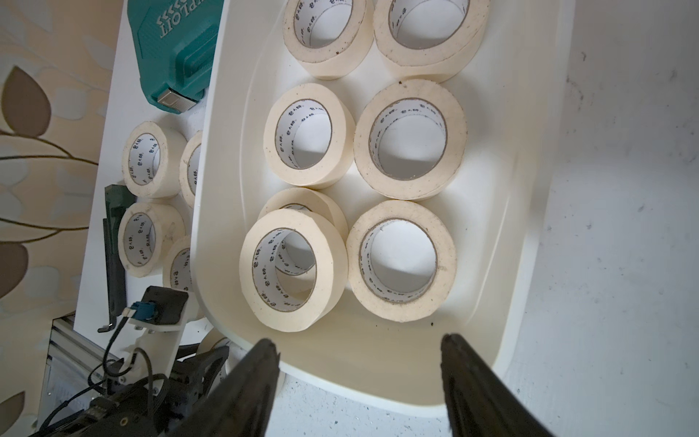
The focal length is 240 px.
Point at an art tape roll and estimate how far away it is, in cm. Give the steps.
Location: (411, 97)
Opposite edges: (356, 130), (464, 148)
Apparent size = √((464 − 356)² + (148 − 130)²) = 109 px
Actual size ≈ 11.1 cm
Distance from the camera = focal length × actual size / apparent size = 240 × 11.1 / 109 = 24.4 cm
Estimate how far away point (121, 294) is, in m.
0.44
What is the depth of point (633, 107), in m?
0.22
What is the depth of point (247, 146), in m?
0.32
